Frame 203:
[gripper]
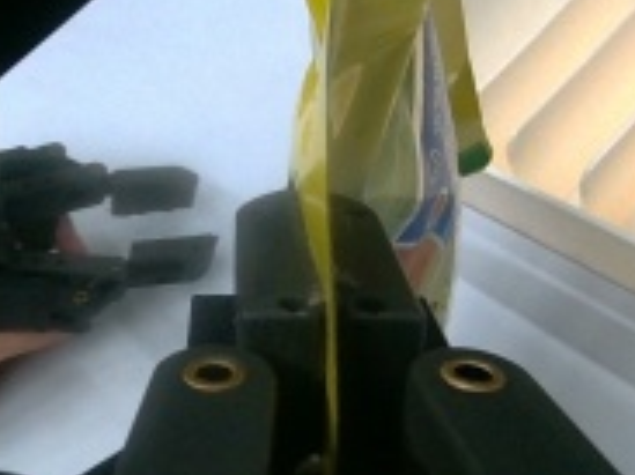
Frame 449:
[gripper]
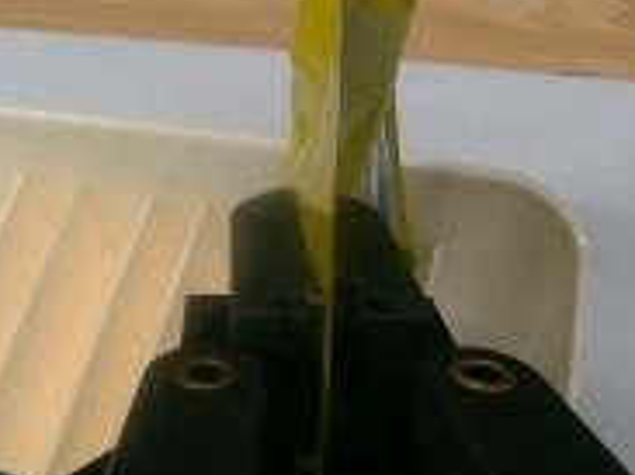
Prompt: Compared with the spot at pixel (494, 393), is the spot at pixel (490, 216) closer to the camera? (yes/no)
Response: no

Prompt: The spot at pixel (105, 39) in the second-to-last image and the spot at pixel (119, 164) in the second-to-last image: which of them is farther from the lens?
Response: spot at pixel (105, 39) in the second-to-last image

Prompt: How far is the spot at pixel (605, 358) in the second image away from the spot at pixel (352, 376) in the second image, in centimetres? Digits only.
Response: 23.0

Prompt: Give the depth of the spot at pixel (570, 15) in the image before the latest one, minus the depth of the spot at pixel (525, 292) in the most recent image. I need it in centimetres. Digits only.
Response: 7.8

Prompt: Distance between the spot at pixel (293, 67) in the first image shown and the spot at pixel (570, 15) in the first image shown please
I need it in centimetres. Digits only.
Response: 16.4

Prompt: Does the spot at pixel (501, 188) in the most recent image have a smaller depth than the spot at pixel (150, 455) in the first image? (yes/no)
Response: no

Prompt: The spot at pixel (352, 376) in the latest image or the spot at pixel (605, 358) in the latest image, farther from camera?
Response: spot at pixel (605, 358) in the latest image

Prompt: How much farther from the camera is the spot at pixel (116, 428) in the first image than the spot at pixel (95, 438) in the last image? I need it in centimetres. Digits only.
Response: 5.6

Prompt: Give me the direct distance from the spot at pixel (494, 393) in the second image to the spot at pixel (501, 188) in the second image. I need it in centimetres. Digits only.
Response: 15.8

